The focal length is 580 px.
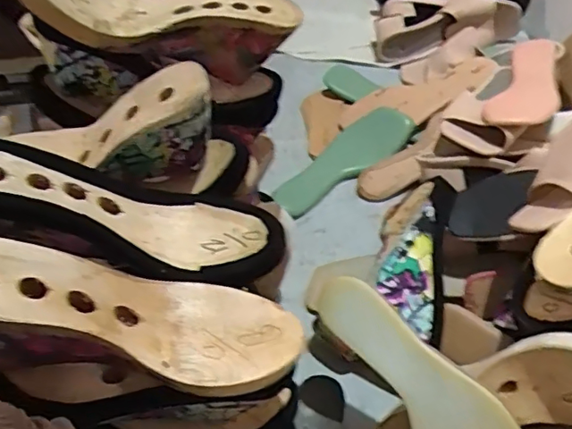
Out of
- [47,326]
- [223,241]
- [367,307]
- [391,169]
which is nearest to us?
[47,326]

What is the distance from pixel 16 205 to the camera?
1.266ft

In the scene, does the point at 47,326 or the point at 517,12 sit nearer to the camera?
the point at 47,326

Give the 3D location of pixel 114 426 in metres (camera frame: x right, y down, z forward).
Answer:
(-0.125, 0.155, 0.422)

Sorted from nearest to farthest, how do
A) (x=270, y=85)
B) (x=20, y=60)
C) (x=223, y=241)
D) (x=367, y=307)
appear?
(x=223, y=241) < (x=367, y=307) < (x=270, y=85) < (x=20, y=60)

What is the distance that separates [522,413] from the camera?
0.501 metres

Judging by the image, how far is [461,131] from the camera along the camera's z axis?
28.80 inches

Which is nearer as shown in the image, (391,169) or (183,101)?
(183,101)

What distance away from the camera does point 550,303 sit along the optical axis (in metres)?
0.515

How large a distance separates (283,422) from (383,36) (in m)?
0.682

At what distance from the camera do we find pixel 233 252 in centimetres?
44.1

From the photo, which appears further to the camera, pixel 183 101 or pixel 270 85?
pixel 270 85

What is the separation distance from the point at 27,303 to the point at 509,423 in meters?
0.386

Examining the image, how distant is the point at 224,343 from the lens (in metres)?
0.396

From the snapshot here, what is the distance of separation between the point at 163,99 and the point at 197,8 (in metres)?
0.112

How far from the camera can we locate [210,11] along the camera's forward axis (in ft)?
1.738

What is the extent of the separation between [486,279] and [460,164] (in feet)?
0.494

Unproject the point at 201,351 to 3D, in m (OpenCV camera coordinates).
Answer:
(-0.057, 0.093, 0.391)

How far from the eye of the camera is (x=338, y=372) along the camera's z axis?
0.615 metres

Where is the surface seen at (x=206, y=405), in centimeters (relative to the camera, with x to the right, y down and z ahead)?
(-5.6, 13.5, 41.1)

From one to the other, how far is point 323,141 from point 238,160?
0.370 m

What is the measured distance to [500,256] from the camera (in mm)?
660

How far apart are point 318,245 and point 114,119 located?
0.315 m
